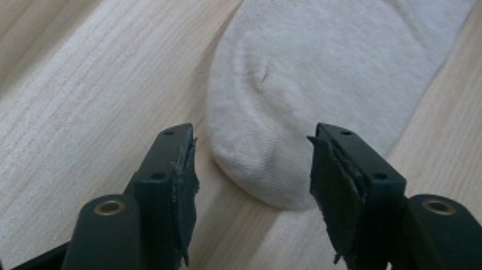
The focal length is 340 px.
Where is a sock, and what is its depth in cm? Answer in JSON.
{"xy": [338, 41], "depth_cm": 14.5}
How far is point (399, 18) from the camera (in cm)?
15.3
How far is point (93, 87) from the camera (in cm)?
12.2
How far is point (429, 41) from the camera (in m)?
0.153
